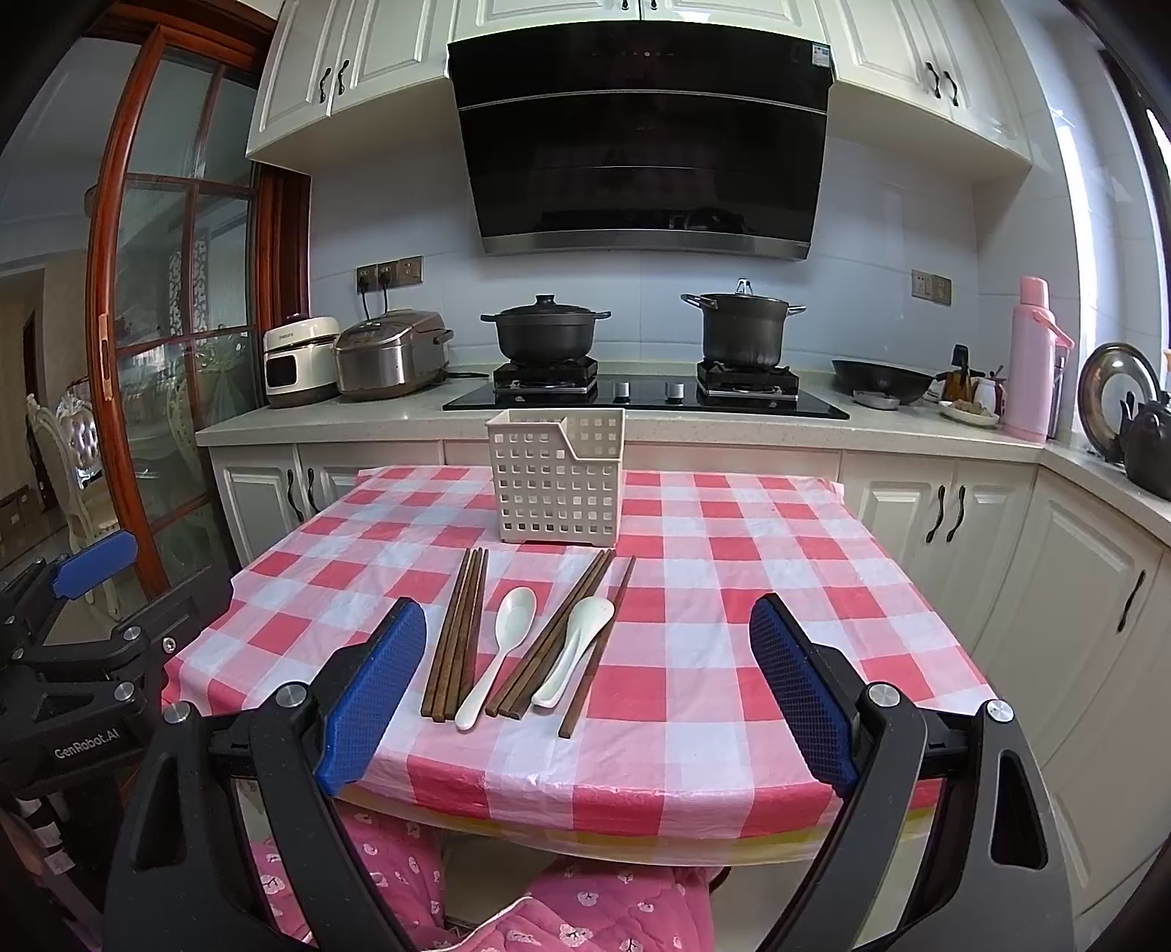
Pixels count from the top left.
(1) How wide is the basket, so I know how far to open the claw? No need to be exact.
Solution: 143 mm
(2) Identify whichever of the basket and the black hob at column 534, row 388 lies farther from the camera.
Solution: The black hob
